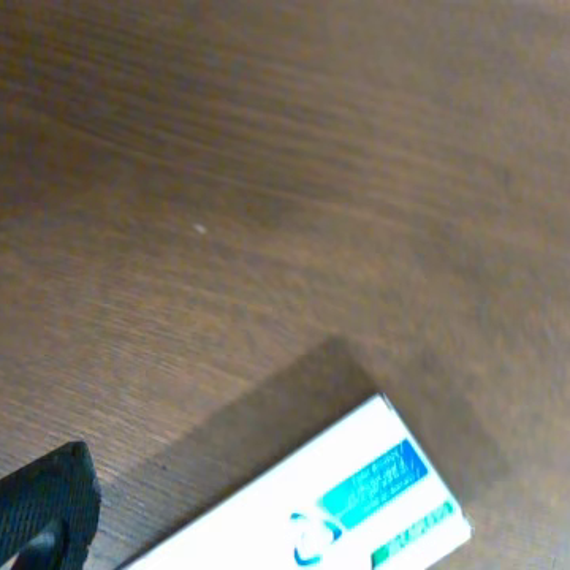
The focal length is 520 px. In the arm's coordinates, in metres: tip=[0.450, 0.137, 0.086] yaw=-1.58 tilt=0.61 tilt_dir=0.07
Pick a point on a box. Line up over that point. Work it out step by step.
Box: pixel (350, 507)
Where the gripper would land: (359, 423)
Offset right in the image ~ -0.003 m
Offset up in the image ~ -0.026 m
Image right, in the arm's axes = (cos(yaw), sin(yaw)) = (cos(-1.58), sin(-1.58)) = (-0.009, -1.000)
Image up, in the arm's axes = (-sin(yaw), cos(yaw)) = (1.000, -0.009)
Move = offset right * image right + offset up * image up = -0.003 * (-0.009, -1.000) + (-0.026) * (1.000, -0.009) = (-0.026, 0.003) m
Target = tip + move = (0.450, 0.137) + (-0.026, 0.003) = (0.424, 0.140) m
Distance to move = sqrt((-0.026)**2 + 0.003**2) = 0.026 m
Lined up to begin with (within 0.02 m)? 0.026 >= 0.02, so no
